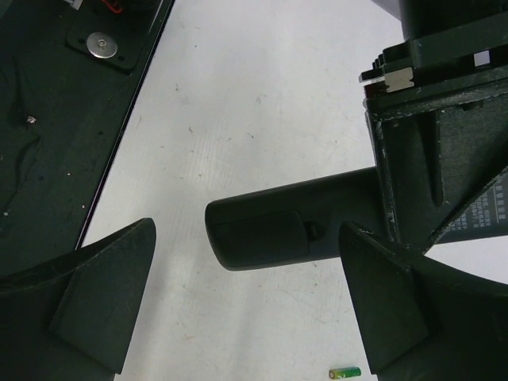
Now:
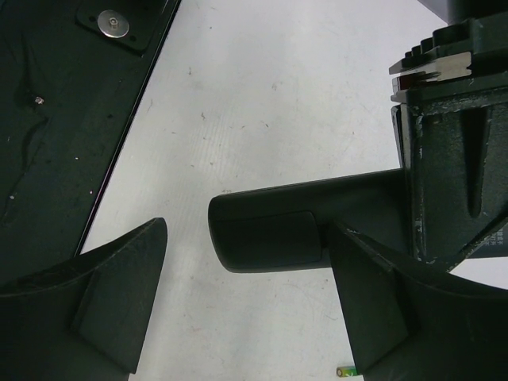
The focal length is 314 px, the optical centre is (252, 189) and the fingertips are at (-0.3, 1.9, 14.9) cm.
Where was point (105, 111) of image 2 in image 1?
[96, 128]
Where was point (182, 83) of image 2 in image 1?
[169, 99]
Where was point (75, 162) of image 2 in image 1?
[67, 178]
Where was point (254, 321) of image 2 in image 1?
[246, 327]
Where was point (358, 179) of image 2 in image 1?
[337, 179]
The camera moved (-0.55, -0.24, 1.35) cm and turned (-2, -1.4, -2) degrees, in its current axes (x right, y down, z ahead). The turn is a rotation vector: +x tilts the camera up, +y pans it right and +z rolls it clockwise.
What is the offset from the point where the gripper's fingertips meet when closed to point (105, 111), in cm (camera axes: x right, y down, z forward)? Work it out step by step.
In image 1: (96, 128)
Lens distortion: small
With the camera's turn undone = (96, 128) rotated by (2, 1.4, 2) degrees = (107, 112)
Shift in x = 107 − 105 = 2 px, too small to triangulate
Depth ≈ 30.9 cm
Right of the camera ≈ -14.6 cm
Down from the camera ≈ -7.8 cm
From the fingertips = (right, down, depth) − fingertips = (-14.6, -7.8, 30.9) − (-0.3, 1.9, 14.9) = (-14.3, -9.7, 16.0) cm
If I closed now, would that point be between the fingertips? no
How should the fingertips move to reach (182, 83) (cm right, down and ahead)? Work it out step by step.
In image 1: (169, 99)
Lens distortion: small
With the camera's turn undone = (169, 99) rotated by (2, 1.4, 2) degrees = (180, 85)
Shift in x = 180 − 182 = -2 px, too small to triangulate
Depth ≈ 34.5 cm
Right of the camera = (x − centre x) × depth ÷ focal length = (182 − 252) × 34.5 ÷ 314 = -7.7 cm
Down from the camera = (y − centre y) × depth ÷ focal length = (83 − 189) × 34.5 ÷ 314 = -11.6 cm
From the fingertips = (right, down, depth) − fingertips = (-7.7, -11.6, 34.5) − (-0.3, 1.9, 14.9) = (-7.4, -13.5, 19.6) cm
If I closed now, would that point be between the fingertips? no
